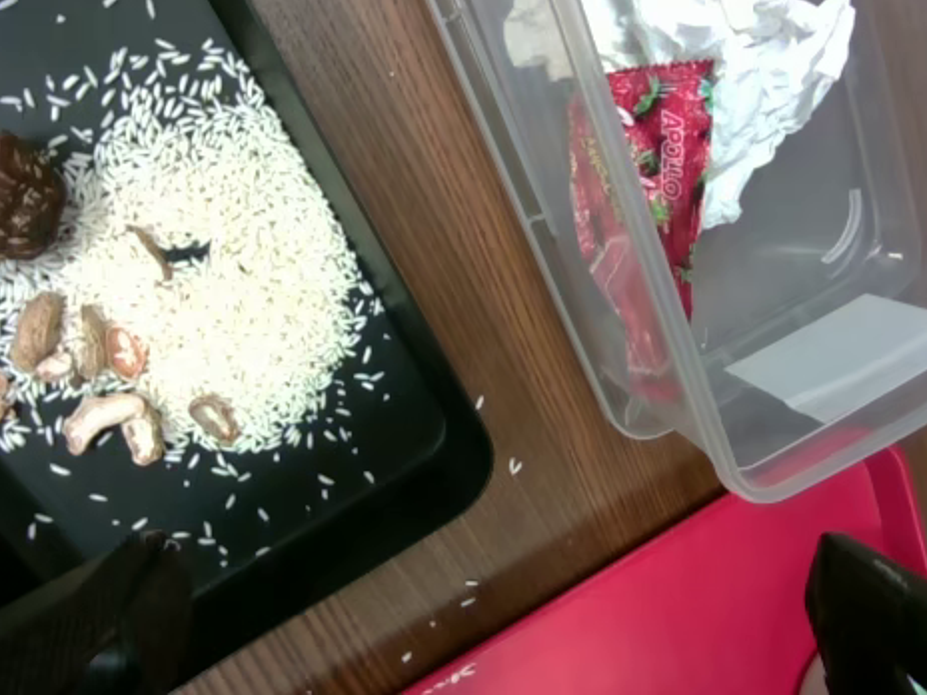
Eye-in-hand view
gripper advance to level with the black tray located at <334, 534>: 0.138 metres
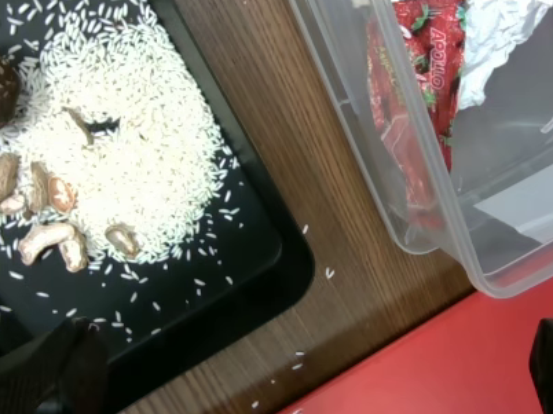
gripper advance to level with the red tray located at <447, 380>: 0.173 metres
